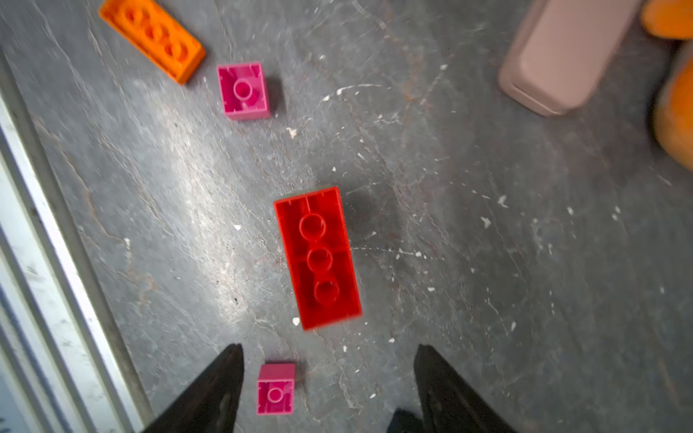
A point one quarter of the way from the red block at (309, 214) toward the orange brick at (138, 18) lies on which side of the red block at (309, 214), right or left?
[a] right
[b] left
[b]
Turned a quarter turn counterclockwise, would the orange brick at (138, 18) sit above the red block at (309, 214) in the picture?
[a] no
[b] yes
[a]
